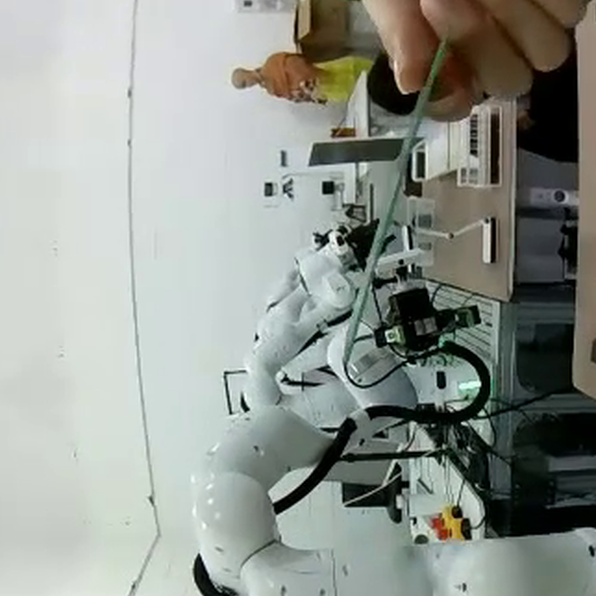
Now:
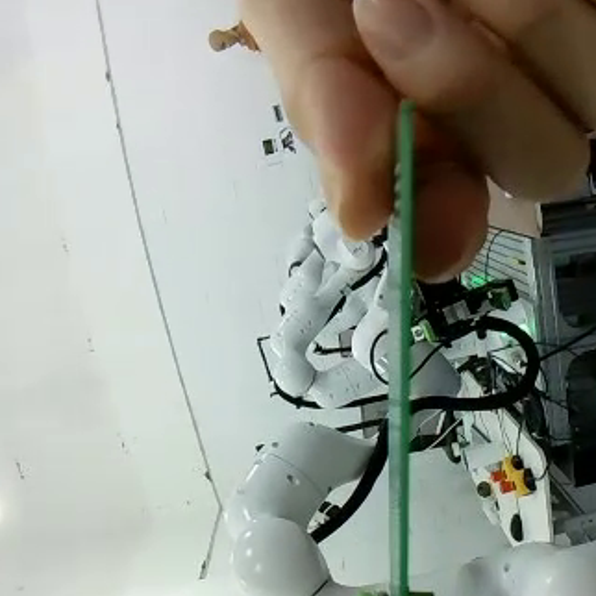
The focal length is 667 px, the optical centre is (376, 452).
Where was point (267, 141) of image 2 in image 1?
[268, 184]
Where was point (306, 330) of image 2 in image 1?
[279, 354]
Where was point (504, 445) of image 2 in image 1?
[446, 496]
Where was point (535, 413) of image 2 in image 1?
[480, 467]
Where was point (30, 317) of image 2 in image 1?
[9, 312]
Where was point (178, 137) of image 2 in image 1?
[183, 165]
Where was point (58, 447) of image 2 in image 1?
[11, 444]
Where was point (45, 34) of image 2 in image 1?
[78, 39]
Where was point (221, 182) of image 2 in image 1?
[215, 216]
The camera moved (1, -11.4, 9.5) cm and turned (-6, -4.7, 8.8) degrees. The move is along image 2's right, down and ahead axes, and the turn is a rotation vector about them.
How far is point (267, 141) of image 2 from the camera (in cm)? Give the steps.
In image 1: (268, 184)
Lens distortion: too large to triangulate
Depth ≈ 434.8 cm
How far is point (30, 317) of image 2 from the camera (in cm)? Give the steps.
In image 1: (9, 312)
Lens distortion: too large to triangulate
Depth ≈ 462.9 cm
